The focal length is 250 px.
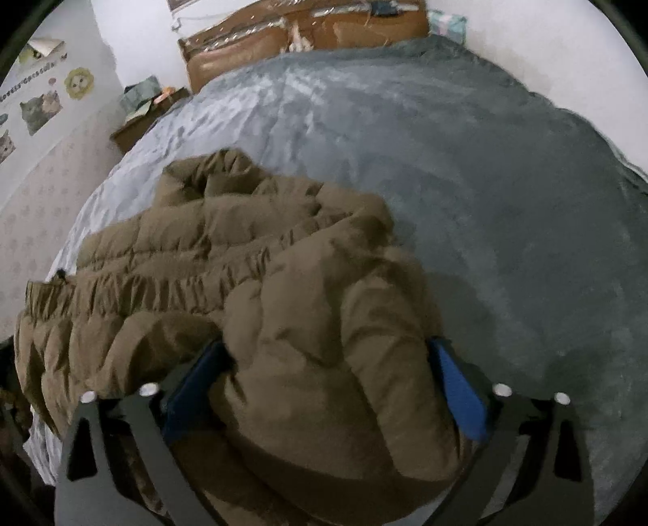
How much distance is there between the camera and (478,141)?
34.2cm

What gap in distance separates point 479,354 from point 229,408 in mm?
187

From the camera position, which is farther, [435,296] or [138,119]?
[138,119]

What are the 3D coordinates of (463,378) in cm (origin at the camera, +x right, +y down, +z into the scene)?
(4.8, 3.9, 7.2)

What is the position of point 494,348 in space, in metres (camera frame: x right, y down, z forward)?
(0.142, 0.068, 0.168)

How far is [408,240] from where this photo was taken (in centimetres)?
25.5

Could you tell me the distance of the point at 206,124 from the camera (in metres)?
0.681

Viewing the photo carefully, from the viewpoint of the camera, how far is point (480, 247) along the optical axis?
228 millimetres

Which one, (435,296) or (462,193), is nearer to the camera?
(435,296)

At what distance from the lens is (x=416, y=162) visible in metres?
0.332

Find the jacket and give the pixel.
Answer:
[283, 291]

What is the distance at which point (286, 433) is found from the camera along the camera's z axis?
7.8 centimetres

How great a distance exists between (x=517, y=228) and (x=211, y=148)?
2.073ft

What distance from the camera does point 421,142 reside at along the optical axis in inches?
14.29

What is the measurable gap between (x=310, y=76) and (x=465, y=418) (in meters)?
1.133

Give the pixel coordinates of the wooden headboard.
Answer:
(259, 41)

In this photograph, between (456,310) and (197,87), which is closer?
(456,310)

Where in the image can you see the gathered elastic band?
(162, 283)

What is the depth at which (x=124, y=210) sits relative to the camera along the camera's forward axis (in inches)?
17.33

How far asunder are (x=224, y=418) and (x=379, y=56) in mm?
1430
